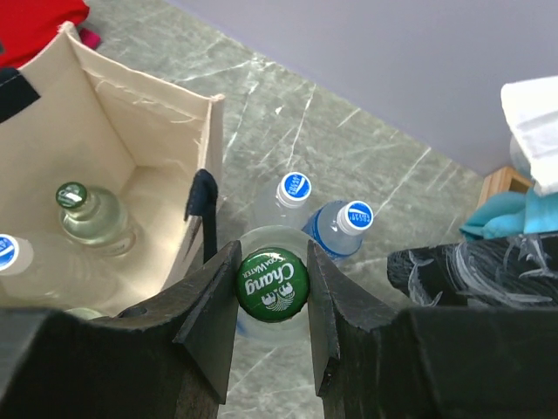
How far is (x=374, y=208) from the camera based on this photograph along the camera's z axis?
571mm

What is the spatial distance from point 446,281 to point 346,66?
39.8 centimetres

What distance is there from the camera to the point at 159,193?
1.657 feet

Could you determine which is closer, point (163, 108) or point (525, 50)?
point (163, 108)

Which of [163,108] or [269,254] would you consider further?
[163,108]

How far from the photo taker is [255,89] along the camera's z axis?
0.60m

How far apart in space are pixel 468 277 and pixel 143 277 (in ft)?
1.29

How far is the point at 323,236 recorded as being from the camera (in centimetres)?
36.3

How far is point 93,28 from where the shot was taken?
57.4 cm

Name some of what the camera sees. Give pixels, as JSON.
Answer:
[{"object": "green-capped bottle", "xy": [273, 284]}]

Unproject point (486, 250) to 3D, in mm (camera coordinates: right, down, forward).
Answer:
(168, 36, 285)

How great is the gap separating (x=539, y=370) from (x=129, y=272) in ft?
1.63

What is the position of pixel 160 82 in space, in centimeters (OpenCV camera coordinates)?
(-10.0, -10.0, 27.4)

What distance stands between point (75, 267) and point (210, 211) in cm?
16.5

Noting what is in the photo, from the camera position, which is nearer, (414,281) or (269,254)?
(269,254)

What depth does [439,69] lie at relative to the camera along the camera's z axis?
501 mm

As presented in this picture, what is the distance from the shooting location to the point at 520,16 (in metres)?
0.40

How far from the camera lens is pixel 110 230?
0.38 m
